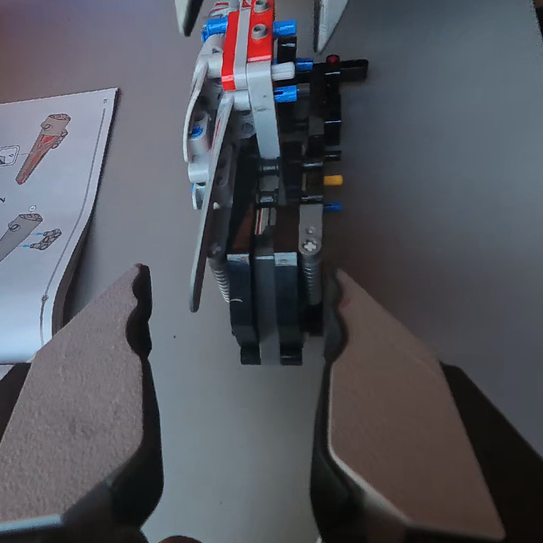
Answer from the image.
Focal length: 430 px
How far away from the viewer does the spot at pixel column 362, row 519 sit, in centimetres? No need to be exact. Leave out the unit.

7

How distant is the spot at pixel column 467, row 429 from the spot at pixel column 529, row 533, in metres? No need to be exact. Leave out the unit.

0.02

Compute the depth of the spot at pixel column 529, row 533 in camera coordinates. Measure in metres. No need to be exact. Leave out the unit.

0.06

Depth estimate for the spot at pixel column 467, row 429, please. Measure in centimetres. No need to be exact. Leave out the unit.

8

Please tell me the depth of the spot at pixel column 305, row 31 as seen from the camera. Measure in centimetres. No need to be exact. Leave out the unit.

30

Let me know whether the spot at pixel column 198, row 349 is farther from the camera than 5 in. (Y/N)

Y

